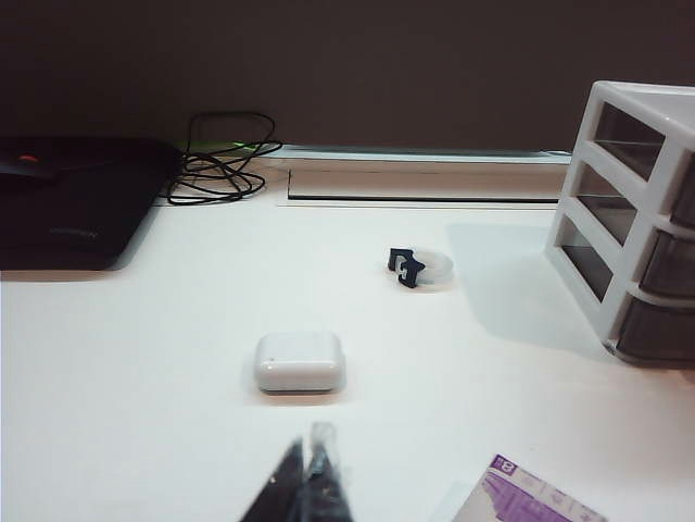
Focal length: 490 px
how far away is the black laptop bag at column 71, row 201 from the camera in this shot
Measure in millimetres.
The depth is 465 mm.
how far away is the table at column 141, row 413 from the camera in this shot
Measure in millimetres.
The depth is 285 mm.
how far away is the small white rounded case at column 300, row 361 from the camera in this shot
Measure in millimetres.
The depth is 305 mm.
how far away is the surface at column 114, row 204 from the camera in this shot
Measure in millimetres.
The depth is 467 mm.
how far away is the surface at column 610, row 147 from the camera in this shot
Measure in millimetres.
The depth is 386 mm.
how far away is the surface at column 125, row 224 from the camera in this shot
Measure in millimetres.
The depth is 438 mm.
